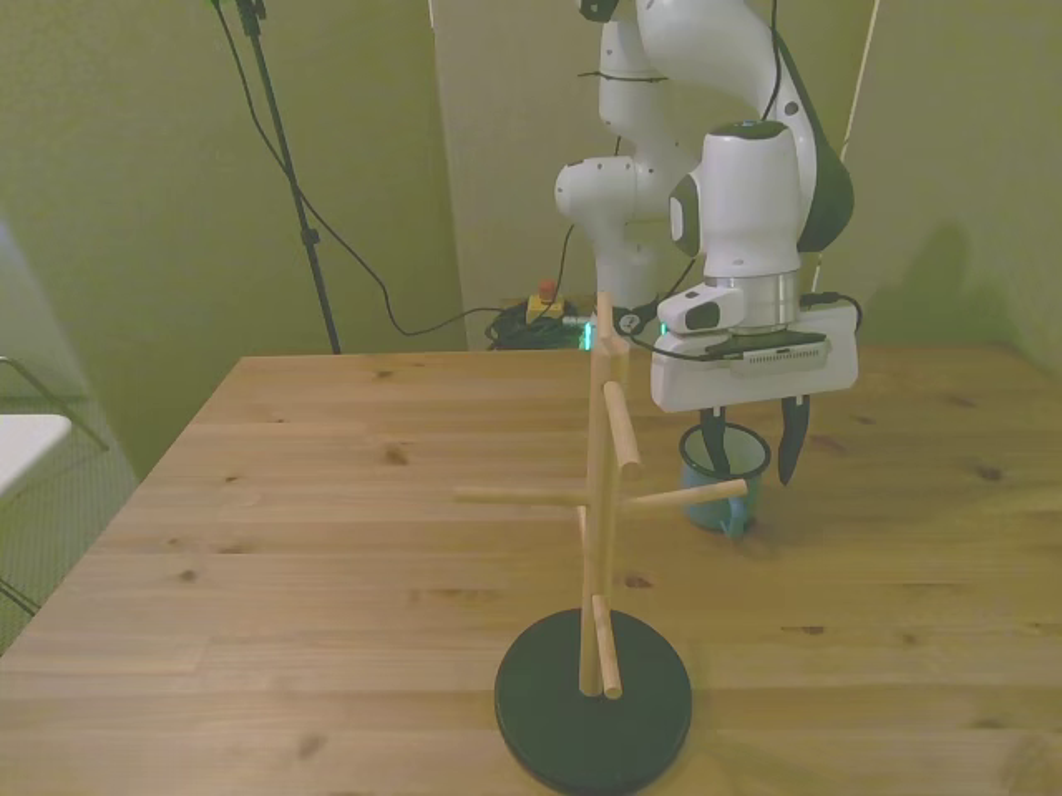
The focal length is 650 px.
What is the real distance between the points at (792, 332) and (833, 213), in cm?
13.0
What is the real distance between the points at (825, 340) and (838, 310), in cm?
3.3
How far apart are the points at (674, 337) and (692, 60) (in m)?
0.325
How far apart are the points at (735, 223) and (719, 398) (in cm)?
16.5
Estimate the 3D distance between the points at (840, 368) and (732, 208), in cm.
19.5
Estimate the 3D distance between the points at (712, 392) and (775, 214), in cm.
16.9
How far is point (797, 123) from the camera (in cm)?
66.6
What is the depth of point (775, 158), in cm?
54.7
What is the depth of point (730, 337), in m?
0.612
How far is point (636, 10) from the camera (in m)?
0.727
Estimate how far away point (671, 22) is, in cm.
68.5
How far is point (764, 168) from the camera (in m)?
0.547
